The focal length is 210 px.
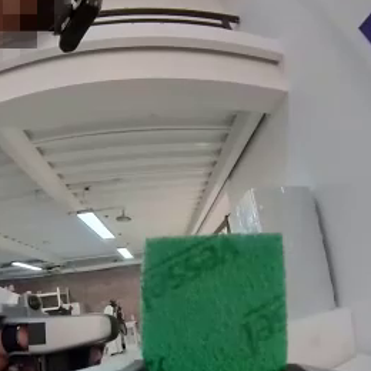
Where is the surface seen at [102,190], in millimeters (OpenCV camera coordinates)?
(-1090, 33, 2840)

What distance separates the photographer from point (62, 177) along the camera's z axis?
2.436m

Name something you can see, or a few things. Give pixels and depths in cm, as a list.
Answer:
- sponge [216, 370]: 6.7 cm

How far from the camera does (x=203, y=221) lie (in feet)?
13.007

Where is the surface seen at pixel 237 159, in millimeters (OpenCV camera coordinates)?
(544, -293, 2314)

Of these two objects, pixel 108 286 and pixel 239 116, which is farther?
pixel 108 286

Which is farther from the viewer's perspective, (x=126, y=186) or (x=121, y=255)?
(x=121, y=255)

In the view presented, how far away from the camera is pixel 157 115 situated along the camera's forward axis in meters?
1.917

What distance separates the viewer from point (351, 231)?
33.03 inches

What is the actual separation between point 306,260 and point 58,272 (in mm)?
6246

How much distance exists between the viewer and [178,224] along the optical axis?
175.79 inches

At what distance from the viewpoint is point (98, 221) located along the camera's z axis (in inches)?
112.27

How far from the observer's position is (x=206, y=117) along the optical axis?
2.010 metres

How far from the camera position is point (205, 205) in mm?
3386

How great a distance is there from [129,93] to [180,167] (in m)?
1.396

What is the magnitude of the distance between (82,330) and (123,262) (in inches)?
230.71

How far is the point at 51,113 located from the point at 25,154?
65.1 cm

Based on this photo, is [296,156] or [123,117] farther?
[123,117]
